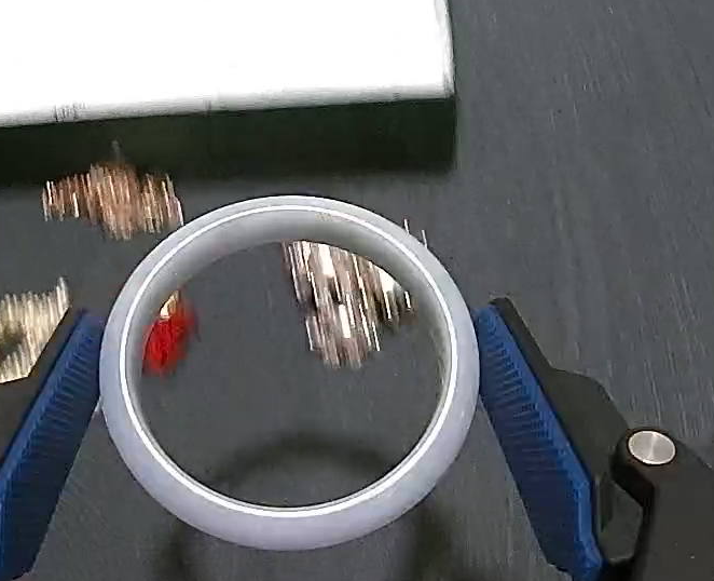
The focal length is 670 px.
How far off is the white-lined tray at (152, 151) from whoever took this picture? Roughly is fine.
Looks like 0.25 metres.
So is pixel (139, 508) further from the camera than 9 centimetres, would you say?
yep
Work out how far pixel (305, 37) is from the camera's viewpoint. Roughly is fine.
Close to 0.30 metres.
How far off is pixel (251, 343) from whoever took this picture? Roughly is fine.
It's 0.21 metres away.
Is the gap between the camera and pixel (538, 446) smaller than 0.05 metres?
nope
